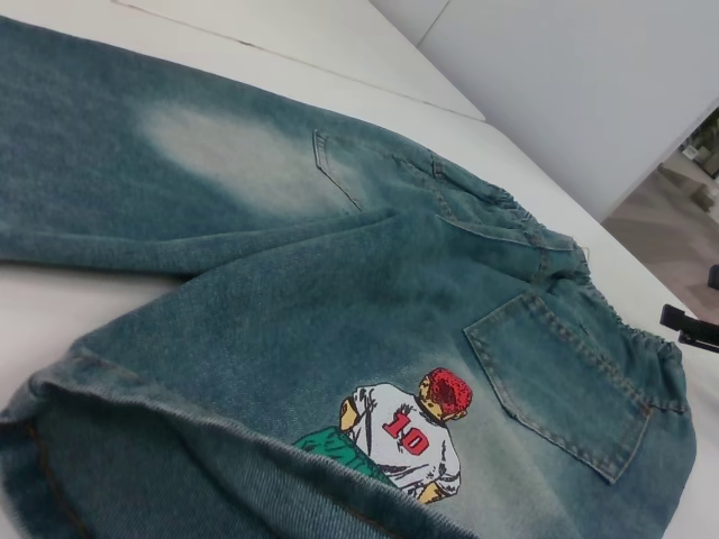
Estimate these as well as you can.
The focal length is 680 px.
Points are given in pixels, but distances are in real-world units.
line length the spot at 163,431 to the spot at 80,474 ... 27mm
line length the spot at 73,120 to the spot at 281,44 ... 344mm
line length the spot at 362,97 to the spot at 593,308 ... 298mm
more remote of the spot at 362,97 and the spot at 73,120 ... the spot at 362,97
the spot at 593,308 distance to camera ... 552mm
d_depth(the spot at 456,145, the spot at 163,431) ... 538mm
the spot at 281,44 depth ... 641mm
